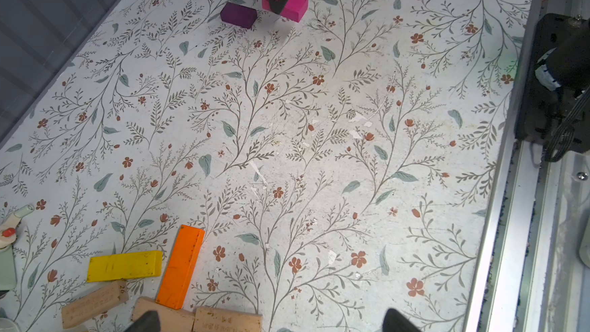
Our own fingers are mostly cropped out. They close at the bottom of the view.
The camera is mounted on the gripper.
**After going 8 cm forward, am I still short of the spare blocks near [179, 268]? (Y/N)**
Y

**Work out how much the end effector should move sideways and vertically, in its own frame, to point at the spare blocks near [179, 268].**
10.7 cm to the left; 11.1 cm down

